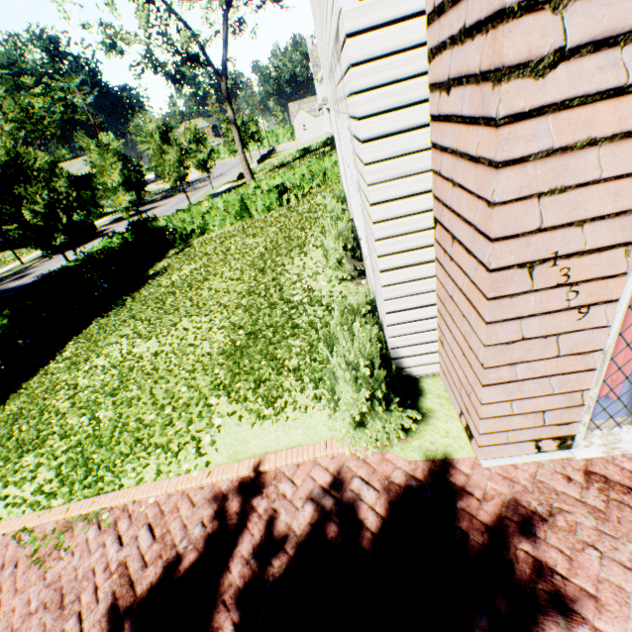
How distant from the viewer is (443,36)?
1.92 meters

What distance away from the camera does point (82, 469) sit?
500cm

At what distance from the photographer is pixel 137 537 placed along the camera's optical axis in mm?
3720

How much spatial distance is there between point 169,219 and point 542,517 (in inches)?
700

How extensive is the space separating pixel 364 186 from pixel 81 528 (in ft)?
17.6

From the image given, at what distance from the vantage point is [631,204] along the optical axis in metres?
1.68

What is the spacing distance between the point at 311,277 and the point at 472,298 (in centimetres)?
483

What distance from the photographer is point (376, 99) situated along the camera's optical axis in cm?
240

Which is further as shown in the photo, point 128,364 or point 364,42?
point 128,364

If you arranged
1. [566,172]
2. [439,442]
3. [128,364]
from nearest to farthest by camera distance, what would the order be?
[566,172] < [439,442] < [128,364]

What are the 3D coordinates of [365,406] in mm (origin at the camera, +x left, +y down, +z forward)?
(-476, 882, 3080)

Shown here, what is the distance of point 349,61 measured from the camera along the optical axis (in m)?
2.32

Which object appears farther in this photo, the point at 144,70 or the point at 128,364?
the point at 144,70

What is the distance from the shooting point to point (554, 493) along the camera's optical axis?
111 inches

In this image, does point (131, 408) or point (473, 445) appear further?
point (131, 408)

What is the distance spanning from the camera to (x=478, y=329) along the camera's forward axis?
2258mm

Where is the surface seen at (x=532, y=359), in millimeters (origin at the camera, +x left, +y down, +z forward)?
(-1548, 309, 2268)

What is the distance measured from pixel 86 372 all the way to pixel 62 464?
2.97 meters

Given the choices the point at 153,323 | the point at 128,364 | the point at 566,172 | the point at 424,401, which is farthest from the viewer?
the point at 153,323

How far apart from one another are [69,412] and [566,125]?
8.47 m

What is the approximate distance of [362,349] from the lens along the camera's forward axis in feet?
11.6

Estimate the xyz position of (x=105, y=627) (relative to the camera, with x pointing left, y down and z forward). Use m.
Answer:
(2.03, 3.00, 3.05)

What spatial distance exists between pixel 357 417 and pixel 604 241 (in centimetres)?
230
